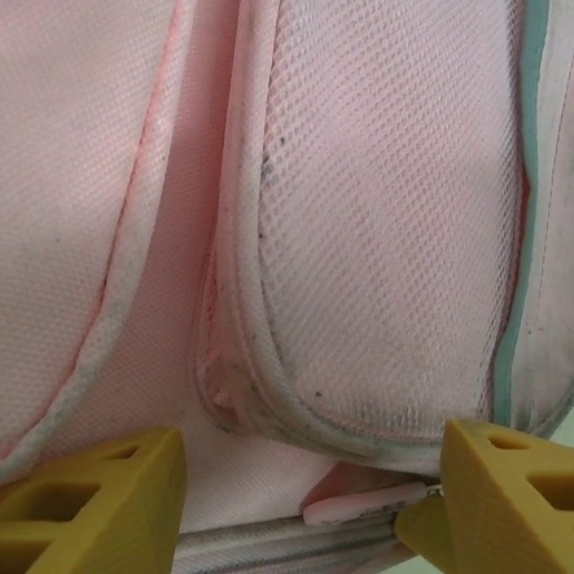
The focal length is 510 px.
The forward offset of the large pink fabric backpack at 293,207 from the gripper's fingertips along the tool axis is 1.1 centimetres.
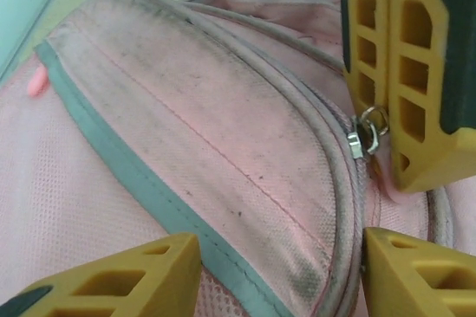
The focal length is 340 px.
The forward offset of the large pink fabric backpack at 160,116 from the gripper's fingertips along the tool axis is 4.1 centimetres.
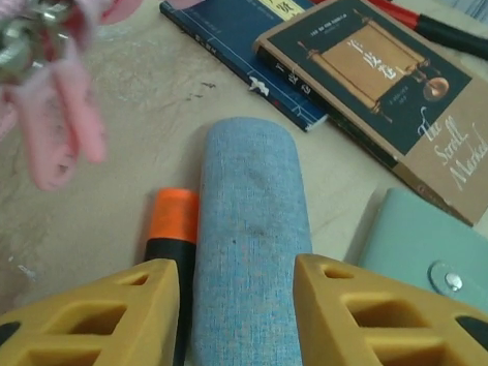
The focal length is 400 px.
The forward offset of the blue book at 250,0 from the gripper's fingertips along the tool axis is 34.3 centimetres.
